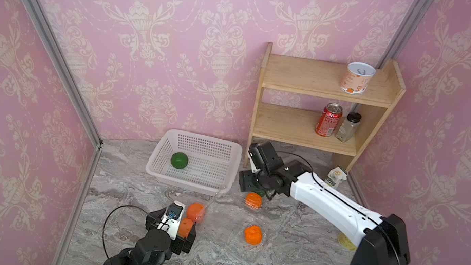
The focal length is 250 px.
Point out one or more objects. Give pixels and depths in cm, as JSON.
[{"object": "white orange paper cup", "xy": [356, 80], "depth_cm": 72.4}, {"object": "red soda can", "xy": [327, 121], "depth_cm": 88.5}, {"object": "wooden two-tier shelf", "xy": [321, 81], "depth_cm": 80.2}, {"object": "glass jar black lid", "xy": [346, 133], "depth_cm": 89.8}]
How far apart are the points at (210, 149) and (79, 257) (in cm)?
65.4
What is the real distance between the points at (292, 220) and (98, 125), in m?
0.960
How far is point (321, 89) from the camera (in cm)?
77.4
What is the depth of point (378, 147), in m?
1.002
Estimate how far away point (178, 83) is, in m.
1.019
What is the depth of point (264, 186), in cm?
70.7
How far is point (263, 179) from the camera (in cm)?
69.1
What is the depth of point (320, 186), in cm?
55.0
